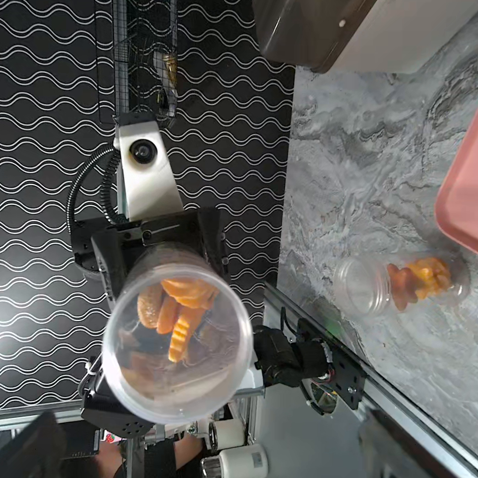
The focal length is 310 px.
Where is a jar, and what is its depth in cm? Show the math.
Pixel: (405, 279)
Edges: (333, 288), (468, 274)
Size in the image = √((468 - 333)² + (288 - 274)²) = 136 px
Actual size ≈ 14.9 cm
Distance = focal length · actual size / size in the image = 310 · 14.9 / 136 = 34.0 cm
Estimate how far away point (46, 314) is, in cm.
72.8
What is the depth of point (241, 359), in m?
0.142
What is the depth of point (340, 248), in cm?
55.2
